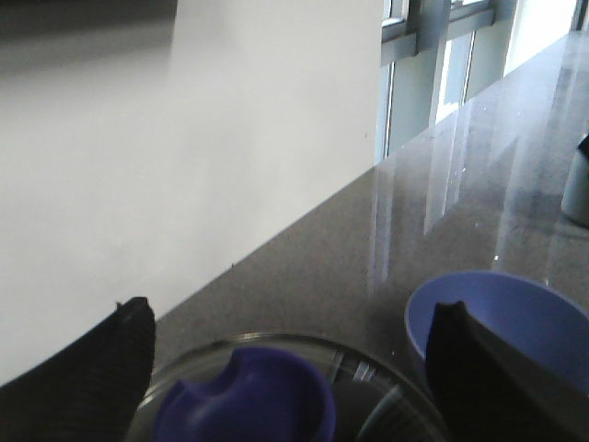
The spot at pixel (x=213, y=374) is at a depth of 0.222 m.
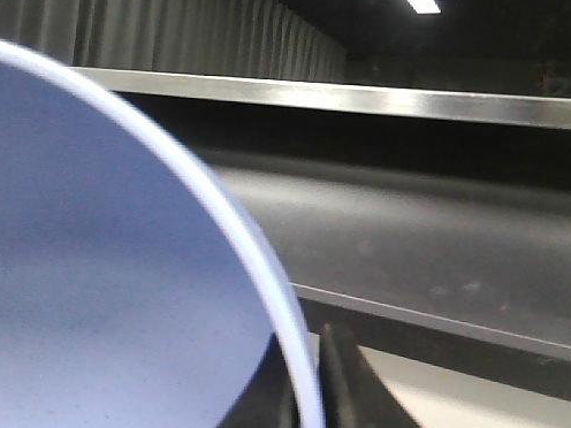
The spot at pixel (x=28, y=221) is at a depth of 0.146 m.
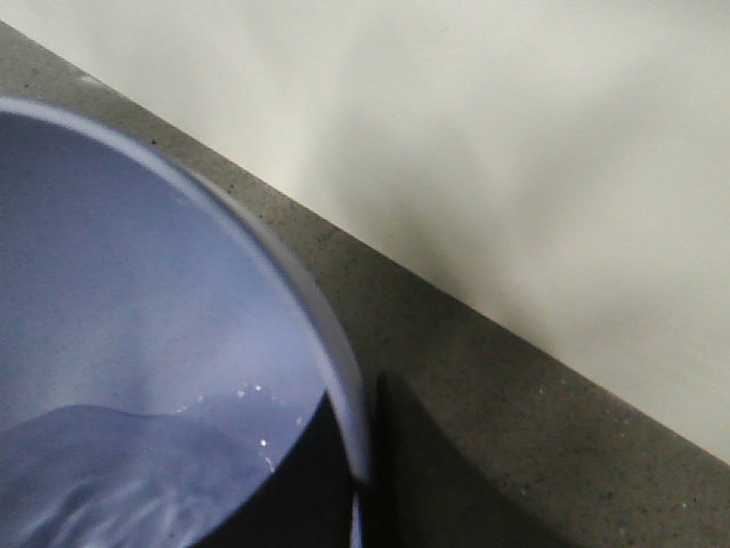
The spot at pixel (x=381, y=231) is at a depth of 0.422 m.
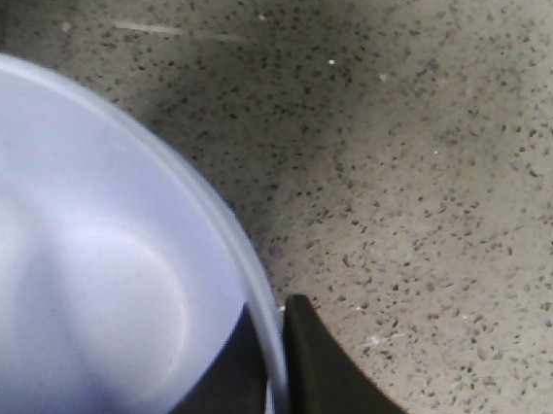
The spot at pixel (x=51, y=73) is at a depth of 0.112 m.
